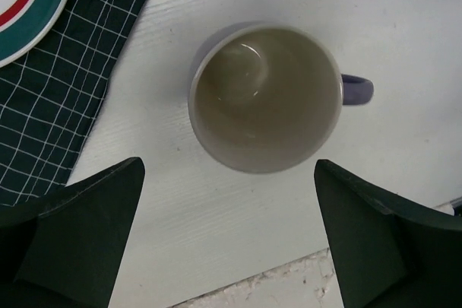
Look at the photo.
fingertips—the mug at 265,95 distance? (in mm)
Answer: 95 mm
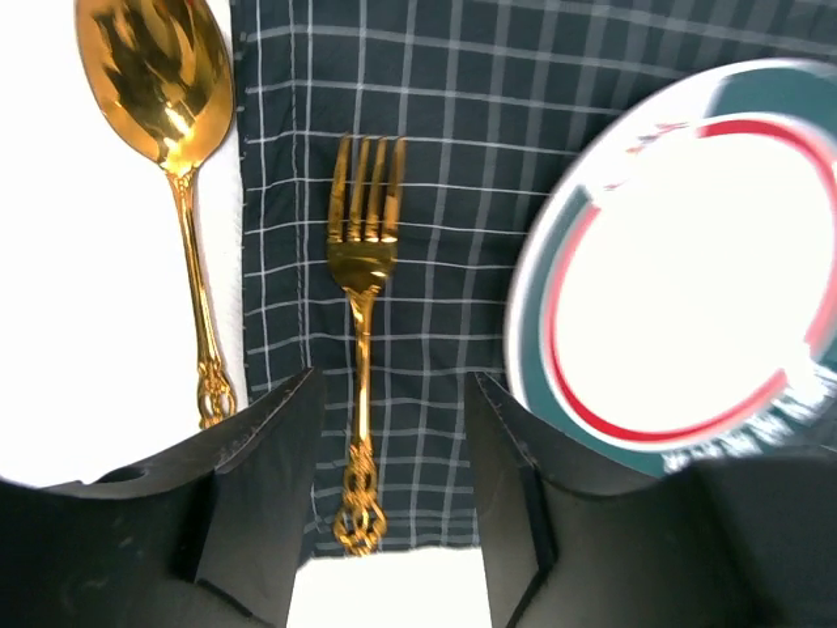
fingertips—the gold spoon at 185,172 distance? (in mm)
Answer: 104 mm
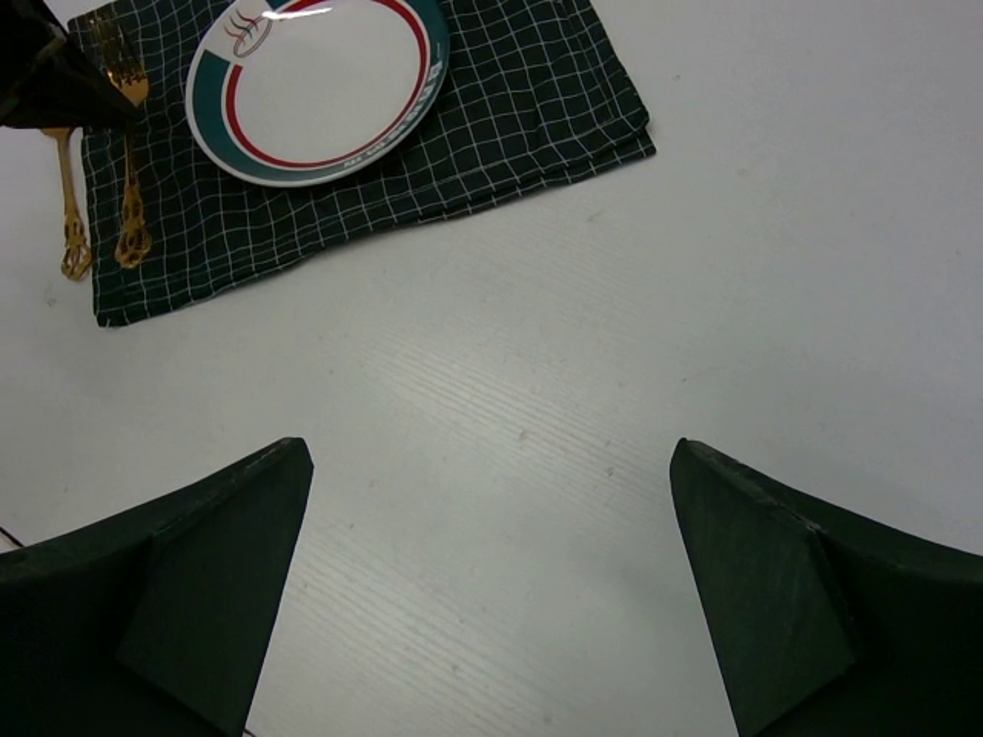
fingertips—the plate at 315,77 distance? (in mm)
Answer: 402 mm
